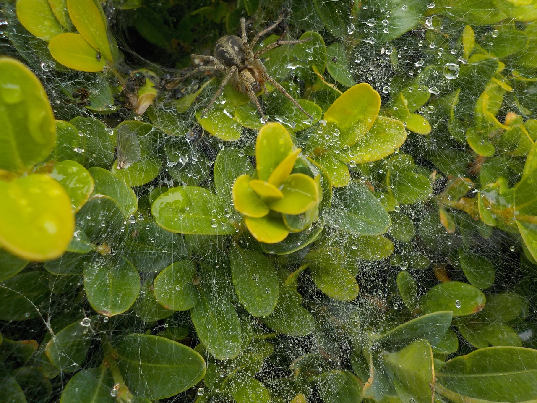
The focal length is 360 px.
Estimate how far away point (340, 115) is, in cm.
9.1
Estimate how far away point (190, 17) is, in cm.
12.4
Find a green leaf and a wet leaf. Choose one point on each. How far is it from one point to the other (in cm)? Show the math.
Green leaf: at (191, 211), depth: about 8.1 cm
Wet leaf: at (157, 366), depth: about 8.2 cm
Gap in the image plane: about 3.6 cm
Depth gap = 8.2 - 8.1 = 0.1 cm
Total distance = sqrt(gap in the image plane^2 + depth gap^2) = sqrt(3.6^2 + 0.1^2) = 3.6 cm
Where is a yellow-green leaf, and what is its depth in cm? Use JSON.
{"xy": [355, 106], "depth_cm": 8.9}
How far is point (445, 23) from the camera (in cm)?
11.1
